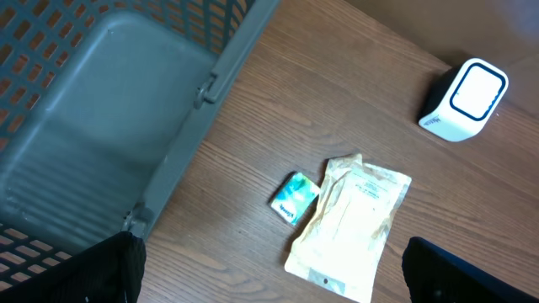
From the image, estimate how long the small teal packet located at (298,193) really is. Reply in plain English. -> Approximately 7.3 centimetres.
Wider than 10 centimetres? I mean the small teal packet located at (298,193). Yes or no? -> no
